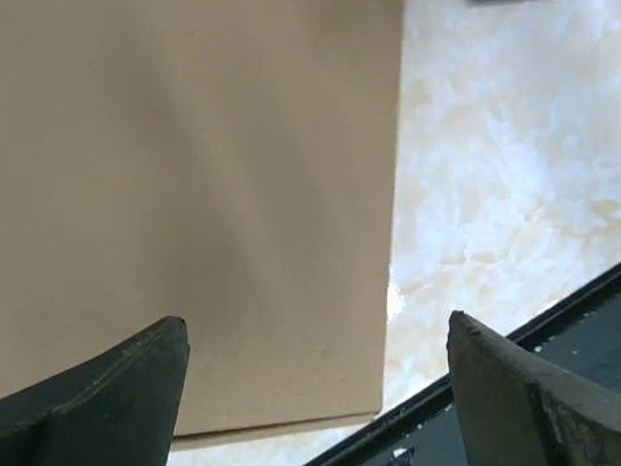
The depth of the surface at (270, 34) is 238 mm.
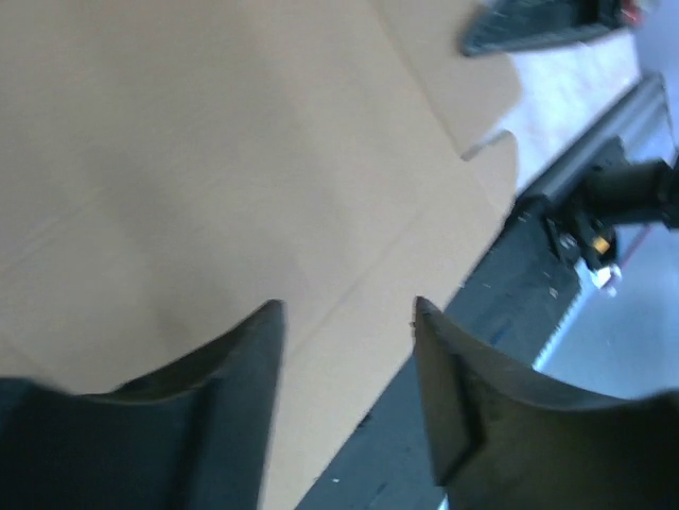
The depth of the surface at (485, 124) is 335 mm.
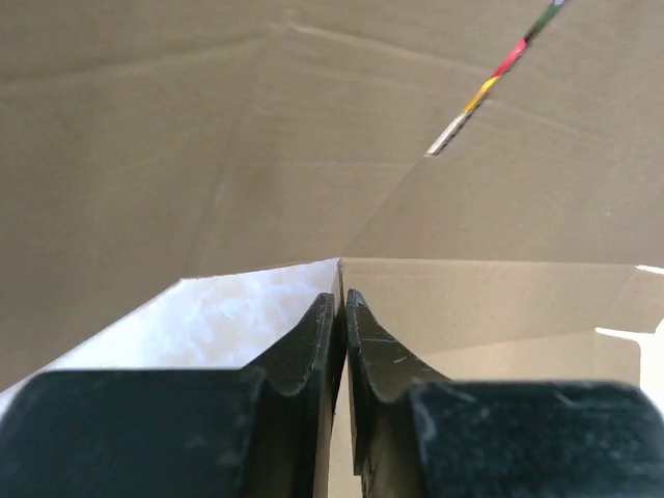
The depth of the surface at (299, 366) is 81 mm.
